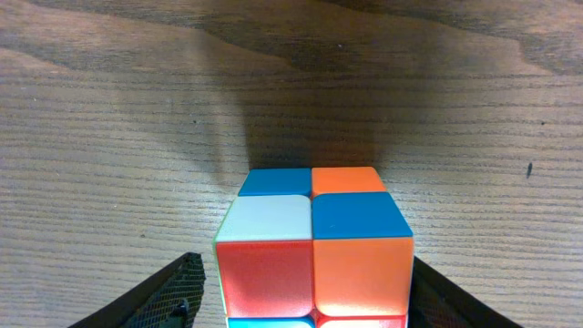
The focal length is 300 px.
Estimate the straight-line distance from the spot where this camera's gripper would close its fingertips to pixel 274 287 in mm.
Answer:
20

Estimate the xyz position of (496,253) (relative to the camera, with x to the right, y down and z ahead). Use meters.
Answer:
(0.089, 0.039, 0.128)

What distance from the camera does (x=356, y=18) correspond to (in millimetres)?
100

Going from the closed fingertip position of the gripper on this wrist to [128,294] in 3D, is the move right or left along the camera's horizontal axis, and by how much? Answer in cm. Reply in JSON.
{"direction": "left", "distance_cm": 3.7}

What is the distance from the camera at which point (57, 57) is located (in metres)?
0.108

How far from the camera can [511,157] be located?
0.374 feet

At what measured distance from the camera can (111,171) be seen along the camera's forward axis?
0.122m

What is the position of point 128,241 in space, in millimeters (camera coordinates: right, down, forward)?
(-75, 35, 133)

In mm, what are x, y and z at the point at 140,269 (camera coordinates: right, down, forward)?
(-72, 49, 138)

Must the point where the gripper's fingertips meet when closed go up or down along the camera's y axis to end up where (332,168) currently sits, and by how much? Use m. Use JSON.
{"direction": "up", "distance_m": 0.032}

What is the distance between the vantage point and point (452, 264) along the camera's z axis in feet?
0.430

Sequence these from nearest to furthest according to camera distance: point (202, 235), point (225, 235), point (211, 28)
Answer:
point (225, 235) < point (211, 28) < point (202, 235)

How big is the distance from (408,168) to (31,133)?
152mm

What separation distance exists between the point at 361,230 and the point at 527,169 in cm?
8.8

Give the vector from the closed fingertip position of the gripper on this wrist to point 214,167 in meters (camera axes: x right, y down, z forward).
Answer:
(-0.031, -0.033, 0.025)

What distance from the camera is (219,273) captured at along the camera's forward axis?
7.5 cm

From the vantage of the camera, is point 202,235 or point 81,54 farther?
point 202,235

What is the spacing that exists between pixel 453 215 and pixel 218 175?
0.099m

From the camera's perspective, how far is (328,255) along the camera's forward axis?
7.3cm

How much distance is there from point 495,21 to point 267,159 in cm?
9.3

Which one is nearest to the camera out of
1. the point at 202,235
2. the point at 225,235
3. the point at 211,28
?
the point at 225,235

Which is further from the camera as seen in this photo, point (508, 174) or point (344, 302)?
point (508, 174)

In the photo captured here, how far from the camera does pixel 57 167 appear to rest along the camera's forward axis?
4.82 inches

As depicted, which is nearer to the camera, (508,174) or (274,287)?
(274,287)

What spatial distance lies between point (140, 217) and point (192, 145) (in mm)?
42

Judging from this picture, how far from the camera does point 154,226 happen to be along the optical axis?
13.0 centimetres

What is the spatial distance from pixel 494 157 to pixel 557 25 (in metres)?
0.048
